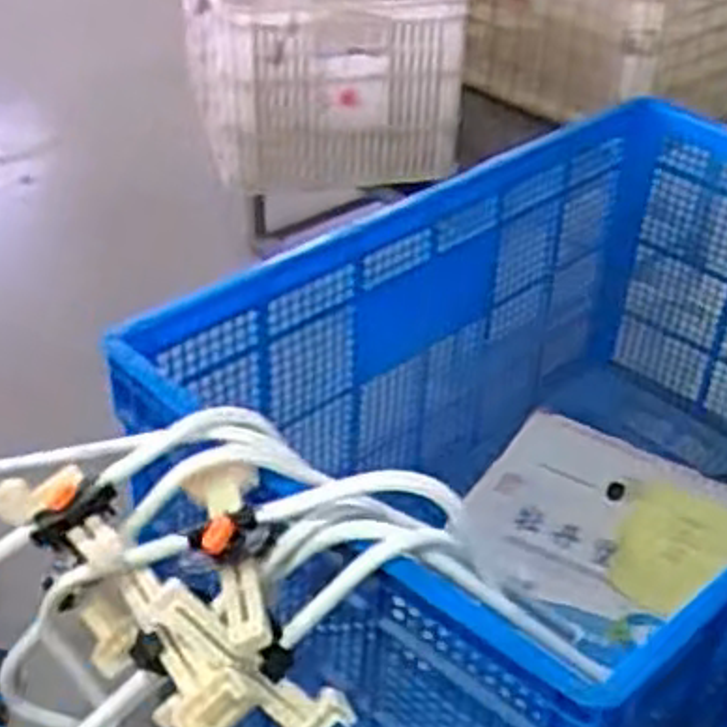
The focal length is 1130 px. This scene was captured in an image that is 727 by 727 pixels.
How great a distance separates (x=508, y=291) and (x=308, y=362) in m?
0.500

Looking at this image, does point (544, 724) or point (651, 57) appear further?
point (651, 57)

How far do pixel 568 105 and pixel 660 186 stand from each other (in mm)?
470

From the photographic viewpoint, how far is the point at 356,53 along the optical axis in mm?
1908

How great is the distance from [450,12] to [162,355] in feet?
3.084

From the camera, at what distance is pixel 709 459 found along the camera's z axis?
2018 millimetres

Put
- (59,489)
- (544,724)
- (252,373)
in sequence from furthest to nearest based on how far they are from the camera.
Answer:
(252,373) > (59,489) > (544,724)

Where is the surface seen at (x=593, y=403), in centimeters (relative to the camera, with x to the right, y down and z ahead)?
(45.8, 8.0, 222.5)

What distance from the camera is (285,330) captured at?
4.755 feet

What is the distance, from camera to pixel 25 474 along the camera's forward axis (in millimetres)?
1140

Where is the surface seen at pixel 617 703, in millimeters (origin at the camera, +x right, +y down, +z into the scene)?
(198, 266, 863)

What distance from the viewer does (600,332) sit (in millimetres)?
2198

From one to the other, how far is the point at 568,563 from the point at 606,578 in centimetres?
6.5

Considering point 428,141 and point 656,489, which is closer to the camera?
point 656,489

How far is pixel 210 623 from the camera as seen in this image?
3.117ft

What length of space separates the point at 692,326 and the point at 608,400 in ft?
0.839

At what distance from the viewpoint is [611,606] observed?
1743 mm

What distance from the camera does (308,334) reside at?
149.4 cm

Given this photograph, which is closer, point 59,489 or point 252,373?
point 59,489

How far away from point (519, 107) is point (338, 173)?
518 millimetres

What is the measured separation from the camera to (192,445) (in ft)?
3.582

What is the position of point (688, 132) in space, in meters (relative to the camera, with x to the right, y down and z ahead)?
(0.515, -0.367, 1.771)

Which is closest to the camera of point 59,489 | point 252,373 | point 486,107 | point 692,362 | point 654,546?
point 59,489
